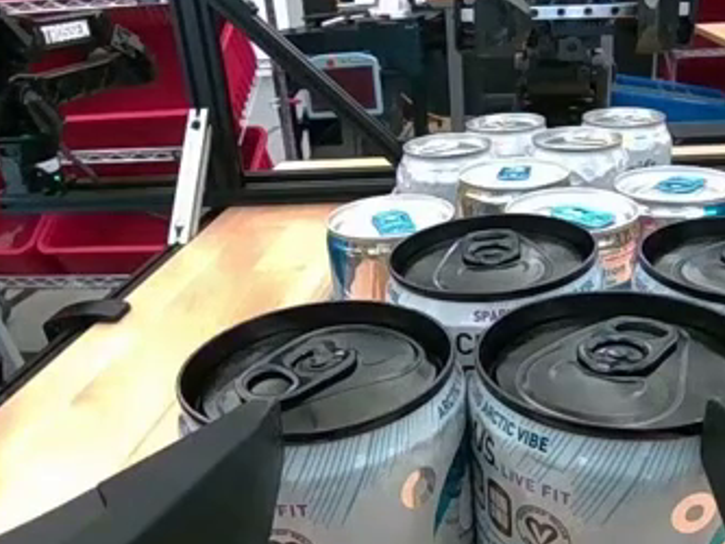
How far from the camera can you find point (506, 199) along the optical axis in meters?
0.304

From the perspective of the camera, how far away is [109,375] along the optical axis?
0.477m

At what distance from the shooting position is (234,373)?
145 millimetres

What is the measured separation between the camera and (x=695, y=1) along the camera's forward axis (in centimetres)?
51.1

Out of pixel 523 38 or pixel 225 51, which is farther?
pixel 225 51

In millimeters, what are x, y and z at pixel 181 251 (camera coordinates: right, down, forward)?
(-169, -19, 684)

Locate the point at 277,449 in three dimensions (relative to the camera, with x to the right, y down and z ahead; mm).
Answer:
(-12, 26, 104)

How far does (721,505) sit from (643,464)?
0.066 ft

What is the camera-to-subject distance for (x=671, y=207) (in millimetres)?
270

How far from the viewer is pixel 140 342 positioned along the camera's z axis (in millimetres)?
516

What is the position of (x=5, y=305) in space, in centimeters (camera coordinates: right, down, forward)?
(-98.0, 9.5, 202.8)

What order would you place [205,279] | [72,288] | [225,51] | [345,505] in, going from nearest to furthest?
1. [345,505]
2. [205,279]
3. [225,51]
4. [72,288]

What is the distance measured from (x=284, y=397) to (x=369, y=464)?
2.0 cm

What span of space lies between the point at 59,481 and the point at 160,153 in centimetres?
153.3

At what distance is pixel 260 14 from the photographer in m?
0.725

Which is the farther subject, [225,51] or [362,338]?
[225,51]

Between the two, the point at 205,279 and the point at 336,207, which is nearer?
the point at 205,279

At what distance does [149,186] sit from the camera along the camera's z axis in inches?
33.67

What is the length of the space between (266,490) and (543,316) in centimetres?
7.8

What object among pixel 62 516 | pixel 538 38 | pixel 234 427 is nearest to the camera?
pixel 62 516

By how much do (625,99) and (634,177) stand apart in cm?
266.3

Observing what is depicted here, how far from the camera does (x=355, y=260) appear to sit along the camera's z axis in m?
0.267

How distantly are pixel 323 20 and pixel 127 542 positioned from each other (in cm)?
304.0
